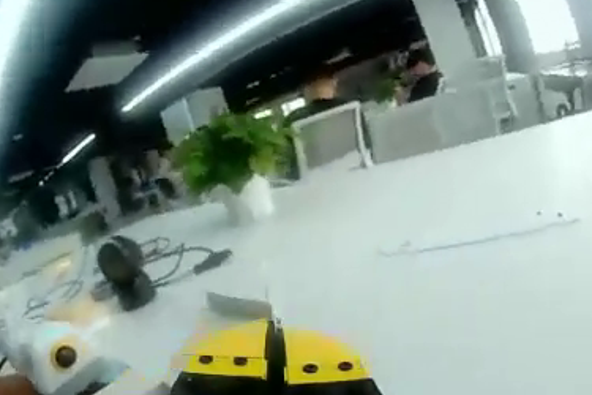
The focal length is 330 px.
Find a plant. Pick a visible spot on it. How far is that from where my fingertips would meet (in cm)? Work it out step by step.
Where the fingertips would meet: pixel (316, 300), depth ≈ 12.8 cm
Plant: pixel (237, 146), depth ≈ 85.6 cm
Forward = object depth - fingertip depth = 85.6 - 12.8 = 72.8 cm
Right of the fingertips ≈ -14.3 cm
Down from the fingertips ≈ -10.2 cm
Straight-line distance = √(forward² + right² + down²) = √(72.8² + (-14.3)² + (-10.2)²) = 74.9 cm
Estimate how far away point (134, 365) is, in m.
0.348
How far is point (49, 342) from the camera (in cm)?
19.5
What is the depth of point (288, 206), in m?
0.986
